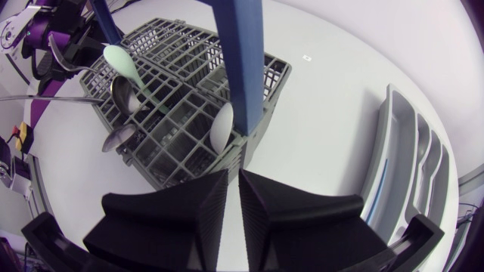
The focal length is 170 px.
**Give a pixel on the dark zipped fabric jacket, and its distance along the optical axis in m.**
I can't find the dark zipped fabric jacket in this picture.

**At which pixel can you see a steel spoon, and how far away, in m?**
(221,125), 0.095 m

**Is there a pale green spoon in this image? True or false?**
true

